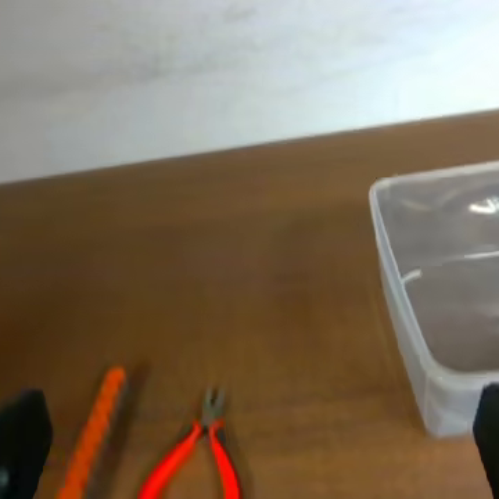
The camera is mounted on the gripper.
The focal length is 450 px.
The distance from the gripper fingertips to the pliers is what?
Around 10.5 inches, I'd say.
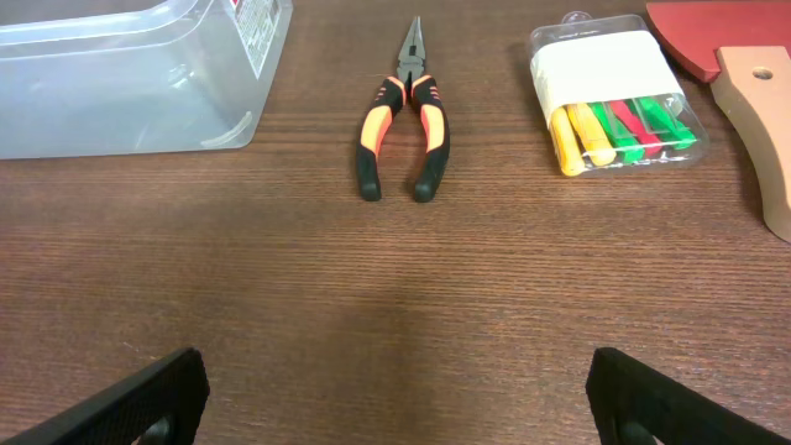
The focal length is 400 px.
The distance from the gripper fingertips to the pliers is what?
Around 7.9 inches, I'd say.
